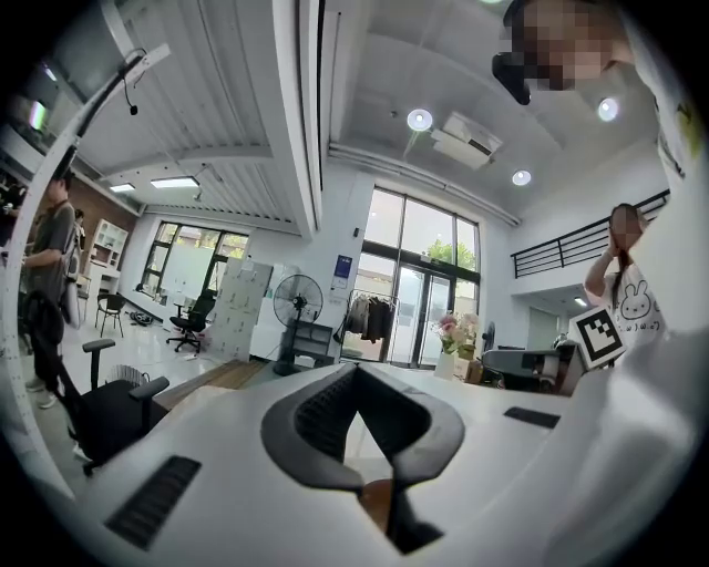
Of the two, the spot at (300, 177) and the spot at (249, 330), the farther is the spot at (249, 330).
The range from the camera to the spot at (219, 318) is 247 centimeters.
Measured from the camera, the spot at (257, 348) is 243 centimeters away.
